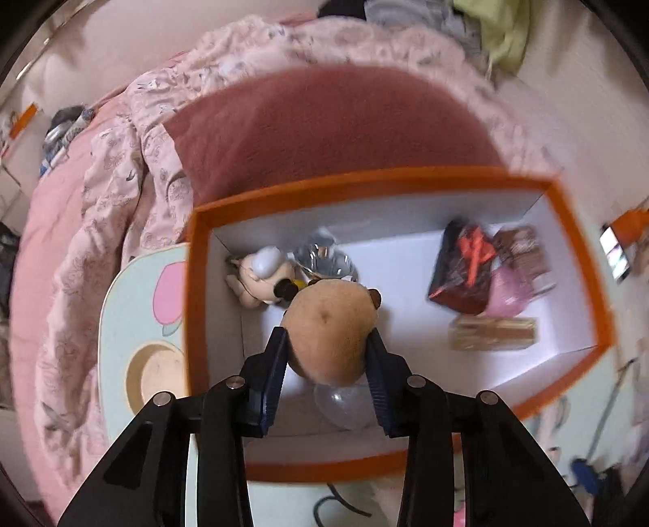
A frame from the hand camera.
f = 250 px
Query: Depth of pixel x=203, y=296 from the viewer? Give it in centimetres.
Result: 10.9 centimetres.
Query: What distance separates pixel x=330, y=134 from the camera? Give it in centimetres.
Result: 15.1 centimetres.
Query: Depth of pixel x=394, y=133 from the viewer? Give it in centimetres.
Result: 15.2 centimetres.
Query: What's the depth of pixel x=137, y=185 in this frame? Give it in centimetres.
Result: 31.9 centimetres.
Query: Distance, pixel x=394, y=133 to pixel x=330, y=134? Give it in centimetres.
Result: 4.6 centimetres.
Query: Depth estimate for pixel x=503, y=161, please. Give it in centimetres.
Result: 18.8 centimetres.
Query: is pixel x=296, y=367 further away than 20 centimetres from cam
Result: No.
